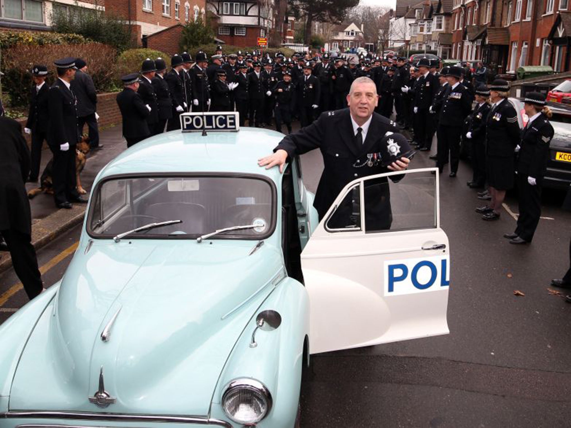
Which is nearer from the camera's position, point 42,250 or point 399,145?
point 399,145

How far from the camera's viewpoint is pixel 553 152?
30.6ft

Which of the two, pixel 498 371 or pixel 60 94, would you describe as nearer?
pixel 498 371

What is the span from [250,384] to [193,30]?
34.4 metres

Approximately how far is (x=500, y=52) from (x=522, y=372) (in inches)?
1918

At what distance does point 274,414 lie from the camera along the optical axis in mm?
2791

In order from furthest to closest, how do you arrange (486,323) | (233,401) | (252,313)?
(486,323) → (252,313) → (233,401)

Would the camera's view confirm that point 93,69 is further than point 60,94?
Yes

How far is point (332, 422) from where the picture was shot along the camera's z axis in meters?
3.85

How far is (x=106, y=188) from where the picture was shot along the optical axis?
410cm

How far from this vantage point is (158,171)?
408cm

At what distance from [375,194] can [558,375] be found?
6.94 feet

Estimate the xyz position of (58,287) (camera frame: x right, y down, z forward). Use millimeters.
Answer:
(-1519, 495, 3811)

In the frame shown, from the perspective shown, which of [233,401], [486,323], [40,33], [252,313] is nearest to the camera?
[233,401]

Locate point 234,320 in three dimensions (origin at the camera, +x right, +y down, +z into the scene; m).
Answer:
(-0.30, 0.63, 3.33)

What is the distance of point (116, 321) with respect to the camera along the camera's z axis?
10.1 ft

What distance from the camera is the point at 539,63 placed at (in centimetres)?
3869

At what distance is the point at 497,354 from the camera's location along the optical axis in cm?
477

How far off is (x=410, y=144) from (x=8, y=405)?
14.1 m

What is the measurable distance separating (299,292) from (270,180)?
84cm

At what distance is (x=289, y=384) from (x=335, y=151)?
234cm

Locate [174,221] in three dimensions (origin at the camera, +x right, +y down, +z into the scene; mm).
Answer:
(-762, 54, 3887)

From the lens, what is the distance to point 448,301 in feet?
19.3
